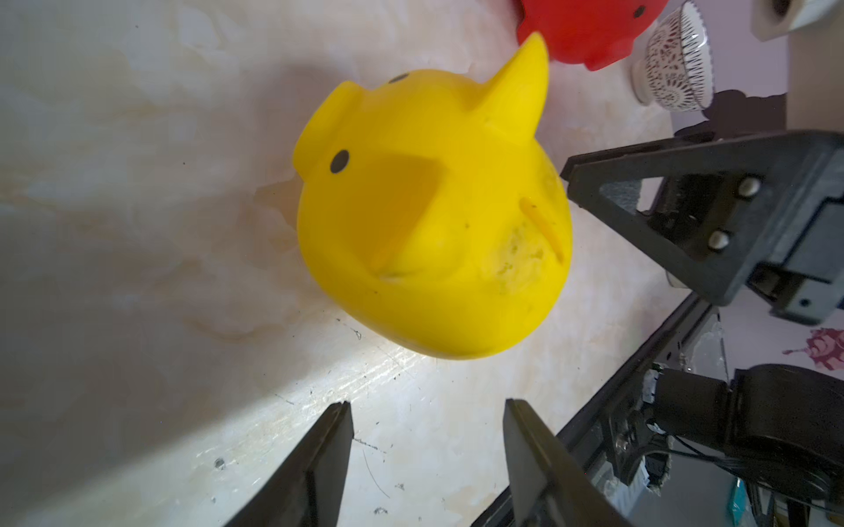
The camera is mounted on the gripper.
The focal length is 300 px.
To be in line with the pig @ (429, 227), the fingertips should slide 1 mm to the right.
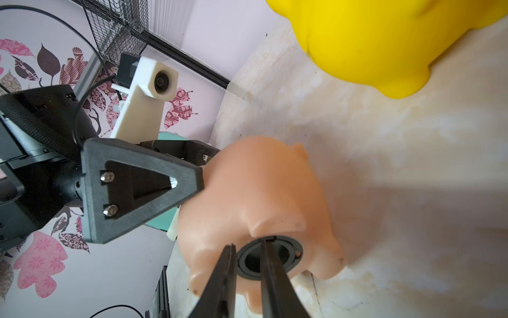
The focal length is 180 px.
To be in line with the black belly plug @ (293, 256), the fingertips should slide 26 mm to the right.
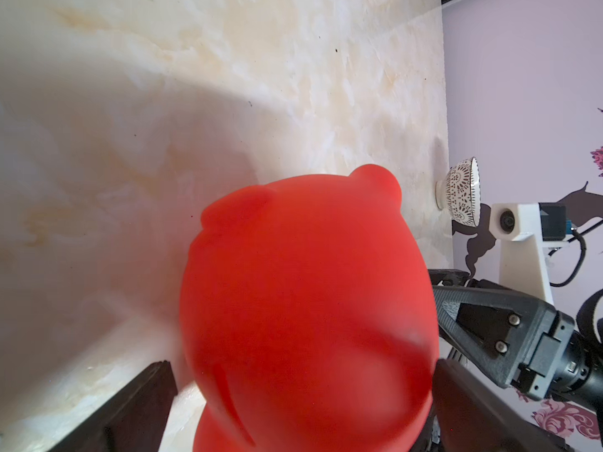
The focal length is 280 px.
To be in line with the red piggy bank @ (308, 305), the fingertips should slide 3 mm to the right.
